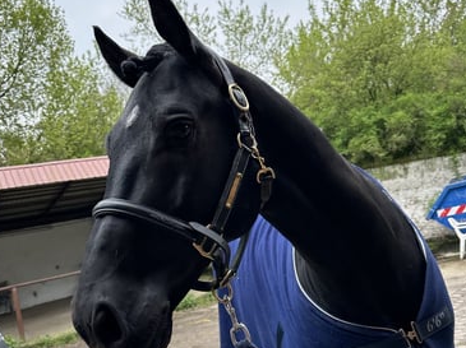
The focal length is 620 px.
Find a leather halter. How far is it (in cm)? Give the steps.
Position in the image: (225, 205)
Edges: (194, 287), (245, 96)
Size in pixels = √((245 − 194)² + (287 − 96)²) = 198 px
True size ≈ 43.5 cm
Depth = focal length × true size ÷ size in pixels = 620 × 43.5 ÷ 198 = 136.2 cm
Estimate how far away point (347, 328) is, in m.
1.584
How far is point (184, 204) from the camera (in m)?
1.332
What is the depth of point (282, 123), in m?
1.482
